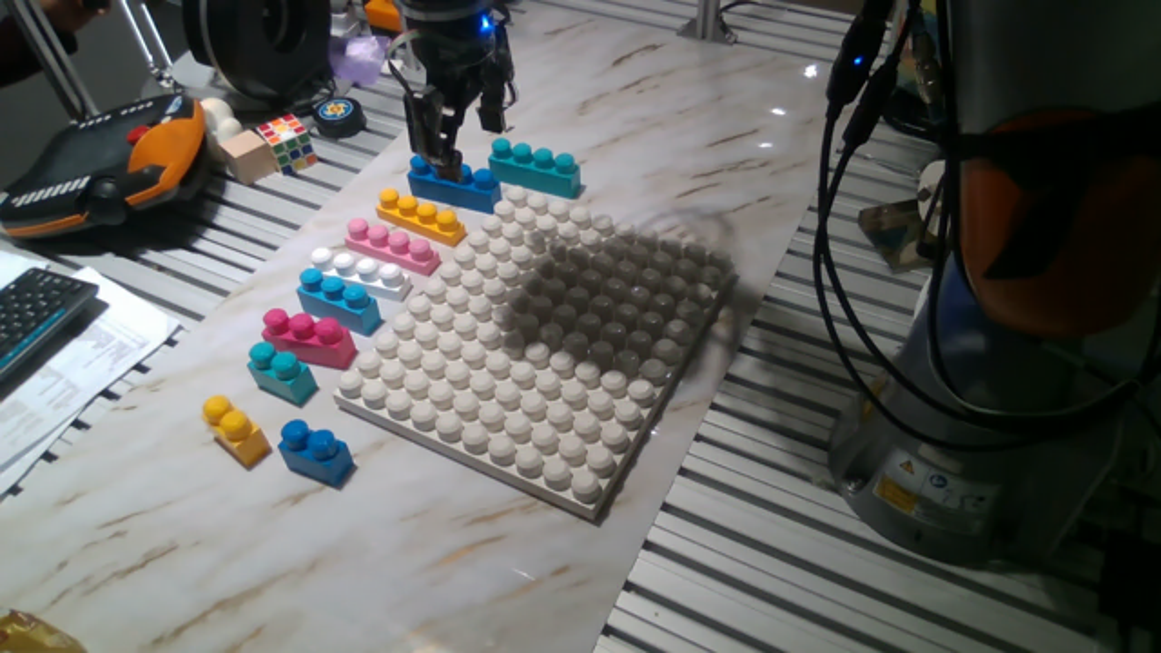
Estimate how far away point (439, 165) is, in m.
0.781
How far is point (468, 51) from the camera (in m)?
0.712
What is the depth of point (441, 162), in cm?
77.6
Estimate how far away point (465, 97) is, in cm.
75.2
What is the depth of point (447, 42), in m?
0.700
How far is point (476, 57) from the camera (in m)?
0.719
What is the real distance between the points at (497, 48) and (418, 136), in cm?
12.4
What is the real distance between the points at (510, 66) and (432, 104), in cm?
13.4
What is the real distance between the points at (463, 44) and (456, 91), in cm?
5.2
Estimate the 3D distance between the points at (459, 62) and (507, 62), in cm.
10.6
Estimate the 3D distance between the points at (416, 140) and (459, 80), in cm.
6.6
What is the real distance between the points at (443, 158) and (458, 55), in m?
0.100
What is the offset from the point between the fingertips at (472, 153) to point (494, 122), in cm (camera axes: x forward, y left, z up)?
1.8, -2.0, 3.5
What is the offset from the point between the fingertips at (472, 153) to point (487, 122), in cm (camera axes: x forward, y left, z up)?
2.3, -1.2, 3.6
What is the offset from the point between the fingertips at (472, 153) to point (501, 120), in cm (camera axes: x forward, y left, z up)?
1.2, -2.8, 3.5
